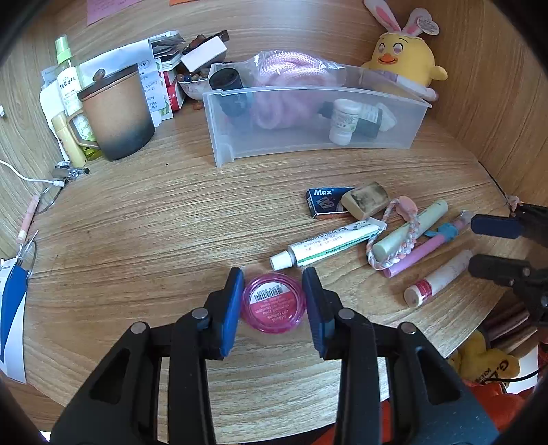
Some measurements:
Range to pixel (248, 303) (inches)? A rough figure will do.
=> 4 in.
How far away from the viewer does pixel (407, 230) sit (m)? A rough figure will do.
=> Roughly 0.13 m from the viewpoint.
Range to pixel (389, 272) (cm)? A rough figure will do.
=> It's 12 cm away.
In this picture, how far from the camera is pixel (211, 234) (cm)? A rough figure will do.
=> Close to 15 cm.
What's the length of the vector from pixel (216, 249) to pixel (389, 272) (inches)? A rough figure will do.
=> Straight line: 5 in.
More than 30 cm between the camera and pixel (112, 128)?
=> no
